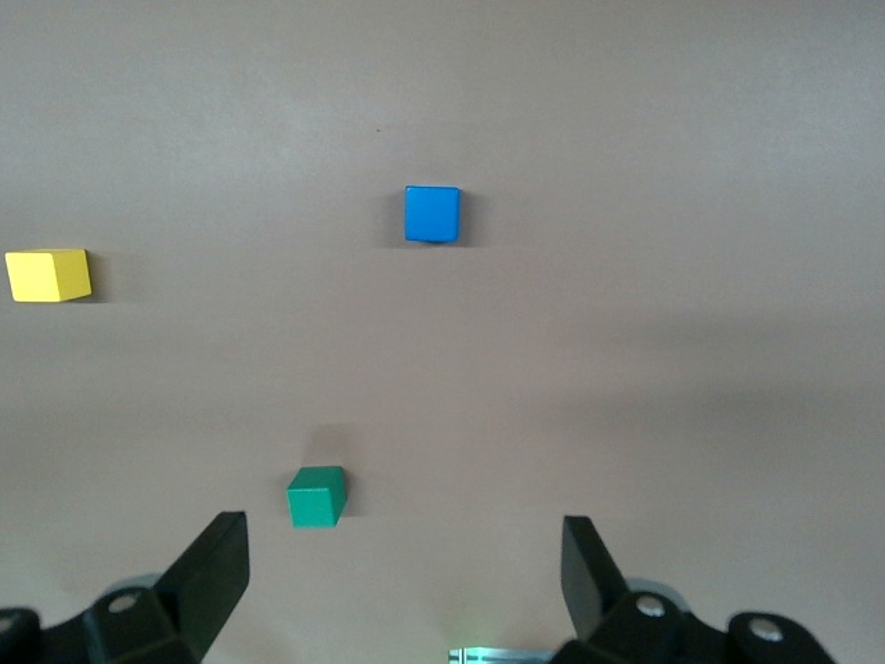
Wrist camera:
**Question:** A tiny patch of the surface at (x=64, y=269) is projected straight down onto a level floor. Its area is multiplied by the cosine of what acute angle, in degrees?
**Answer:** 90

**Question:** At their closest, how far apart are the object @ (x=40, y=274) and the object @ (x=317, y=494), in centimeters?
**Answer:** 29.5

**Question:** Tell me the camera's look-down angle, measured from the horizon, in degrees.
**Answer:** 75

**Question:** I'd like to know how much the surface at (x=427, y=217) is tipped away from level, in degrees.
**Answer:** 1

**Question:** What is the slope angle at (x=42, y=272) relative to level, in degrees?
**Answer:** 10

